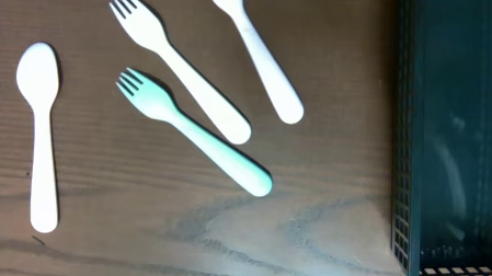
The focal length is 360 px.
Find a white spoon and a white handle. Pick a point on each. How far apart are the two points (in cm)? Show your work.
White spoon: at (36, 70), depth ≈ 29.4 cm
White handle: at (224, 115), depth ≈ 30.3 cm
Offset in the image plane ≈ 16.0 cm
Depth offset = 30.3 − 29.4 = 0.9 cm
Straight-line distance = √(offset in the image plane² + depth offset²) = √(16.0² + 0.9²) = 16.0 cm
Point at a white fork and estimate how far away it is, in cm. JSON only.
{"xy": [136, 18], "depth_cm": 29.1}
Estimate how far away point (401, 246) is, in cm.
28.1
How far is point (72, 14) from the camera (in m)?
0.29
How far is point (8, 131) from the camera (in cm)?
30.2
